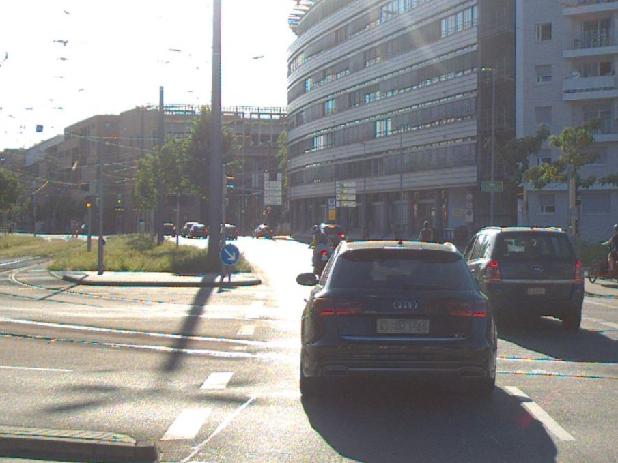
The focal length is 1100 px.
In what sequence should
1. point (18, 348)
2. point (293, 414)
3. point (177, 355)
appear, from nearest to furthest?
point (293, 414)
point (177, 355)
point (18, 348)

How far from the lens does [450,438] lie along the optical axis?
888 cm

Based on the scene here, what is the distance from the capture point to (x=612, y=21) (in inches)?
2810

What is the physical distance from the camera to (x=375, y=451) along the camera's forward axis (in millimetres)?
8119

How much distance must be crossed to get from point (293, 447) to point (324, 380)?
4.37 ft

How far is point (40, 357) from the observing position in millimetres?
14981

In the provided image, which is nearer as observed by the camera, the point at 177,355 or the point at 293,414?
the point at 293,414

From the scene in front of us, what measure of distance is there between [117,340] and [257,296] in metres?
10.4

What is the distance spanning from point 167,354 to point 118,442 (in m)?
7.33

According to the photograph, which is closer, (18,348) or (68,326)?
(18,348)

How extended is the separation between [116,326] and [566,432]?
1218 cm

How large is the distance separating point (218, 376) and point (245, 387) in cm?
119

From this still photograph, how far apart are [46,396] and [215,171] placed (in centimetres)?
3055

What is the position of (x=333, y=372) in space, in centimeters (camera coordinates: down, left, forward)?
(112, -21, 926)

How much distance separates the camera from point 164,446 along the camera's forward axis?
8.30 metres

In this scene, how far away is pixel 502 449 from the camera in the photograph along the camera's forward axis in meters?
7.99

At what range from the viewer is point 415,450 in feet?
26.2

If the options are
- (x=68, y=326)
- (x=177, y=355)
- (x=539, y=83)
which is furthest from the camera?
(x=539, y=83)

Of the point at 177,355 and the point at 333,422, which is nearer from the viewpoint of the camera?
the point at 333,422

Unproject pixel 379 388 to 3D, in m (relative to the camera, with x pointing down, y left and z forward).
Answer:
(1.29, -0.61, 9.50)

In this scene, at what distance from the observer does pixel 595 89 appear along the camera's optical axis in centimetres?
7123

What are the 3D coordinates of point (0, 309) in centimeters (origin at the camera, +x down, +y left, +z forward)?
(151, 631, 2376)

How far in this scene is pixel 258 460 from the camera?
7.62 meters
